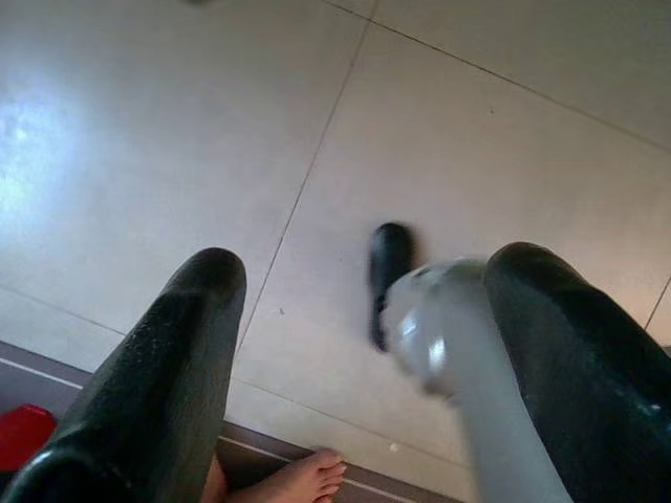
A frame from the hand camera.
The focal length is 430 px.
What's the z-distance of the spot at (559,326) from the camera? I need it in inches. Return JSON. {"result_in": 2.8}
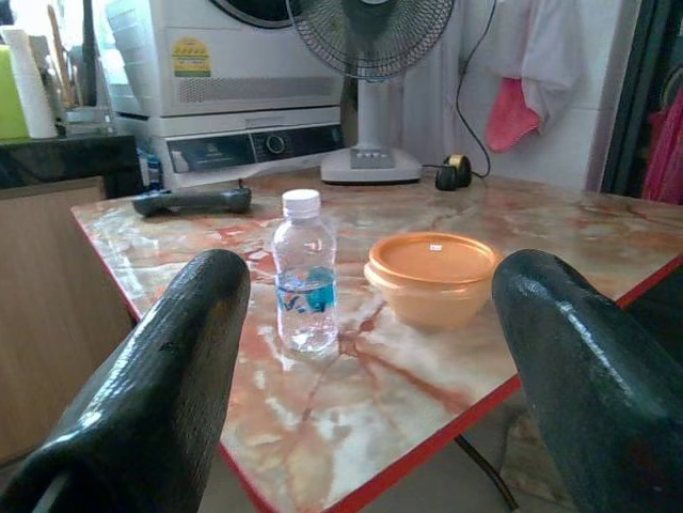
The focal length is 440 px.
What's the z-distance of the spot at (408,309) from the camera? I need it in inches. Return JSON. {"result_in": 15.4}
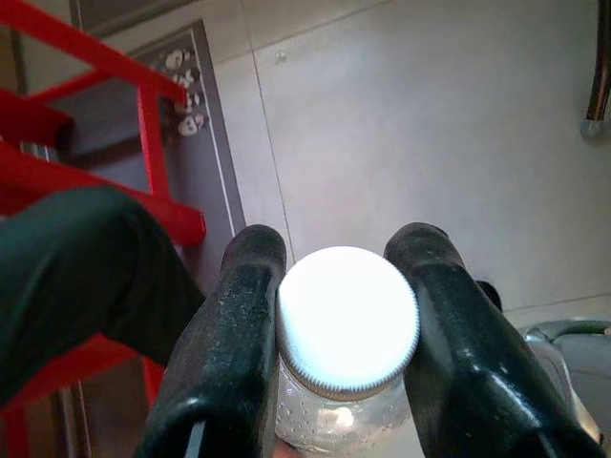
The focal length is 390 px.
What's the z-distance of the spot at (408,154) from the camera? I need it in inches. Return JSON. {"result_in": 26.7}
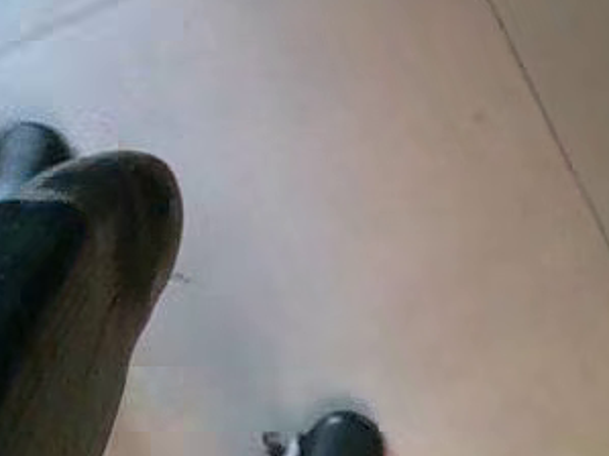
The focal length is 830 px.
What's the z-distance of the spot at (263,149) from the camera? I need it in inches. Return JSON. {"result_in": 26.2}
